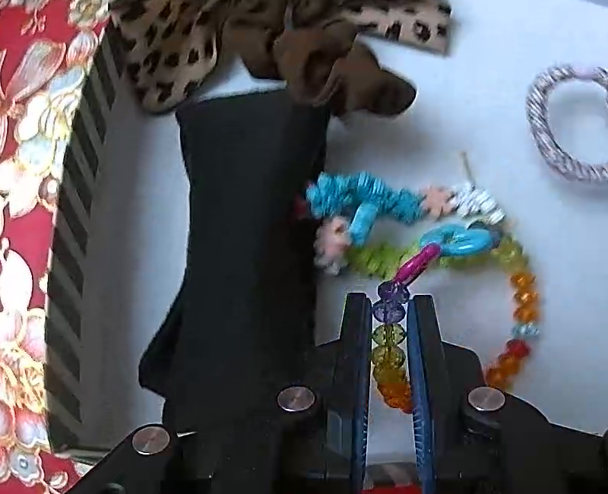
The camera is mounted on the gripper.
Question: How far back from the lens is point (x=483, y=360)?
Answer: Close to 15.3 cm.

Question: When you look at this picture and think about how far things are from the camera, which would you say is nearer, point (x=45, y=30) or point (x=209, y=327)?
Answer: Closer: point (x=209, y=327)

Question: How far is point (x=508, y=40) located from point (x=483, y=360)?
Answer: roughly 14.5 cm

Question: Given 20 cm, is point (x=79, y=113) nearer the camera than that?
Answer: yes

